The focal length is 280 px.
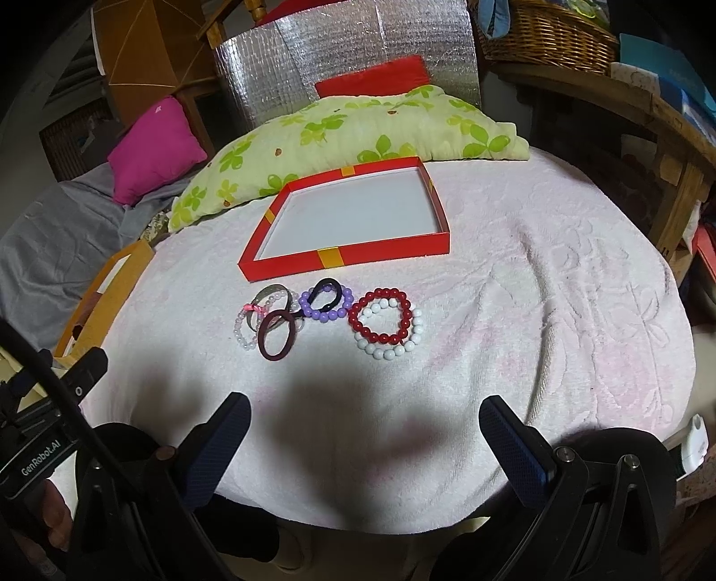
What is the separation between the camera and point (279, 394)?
0.24 m

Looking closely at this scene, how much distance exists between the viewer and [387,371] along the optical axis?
0.768 ft

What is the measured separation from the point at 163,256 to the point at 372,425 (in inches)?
24.83

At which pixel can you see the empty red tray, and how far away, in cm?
(345, 261), 32.1 cm

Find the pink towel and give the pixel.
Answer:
(536, 313)

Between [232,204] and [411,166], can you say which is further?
[232,204]

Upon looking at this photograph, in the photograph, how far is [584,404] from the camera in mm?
176

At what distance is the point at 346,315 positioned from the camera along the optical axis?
0.919 feet

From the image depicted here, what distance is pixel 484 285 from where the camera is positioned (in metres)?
0.27

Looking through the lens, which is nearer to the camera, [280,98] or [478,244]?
[478,244]

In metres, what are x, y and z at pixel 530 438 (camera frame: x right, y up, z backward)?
(0.055, -0.041, -0.072)

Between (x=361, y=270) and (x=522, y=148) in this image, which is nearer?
(x=361, y=270)

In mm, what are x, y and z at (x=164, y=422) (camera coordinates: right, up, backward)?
(-238, -129, -248)

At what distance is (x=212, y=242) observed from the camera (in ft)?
1.55

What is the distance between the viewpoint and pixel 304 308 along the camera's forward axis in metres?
0.28

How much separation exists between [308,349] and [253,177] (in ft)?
1.54

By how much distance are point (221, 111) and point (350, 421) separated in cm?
129.6

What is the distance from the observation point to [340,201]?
0.43 m

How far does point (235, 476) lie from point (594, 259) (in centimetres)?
47.9
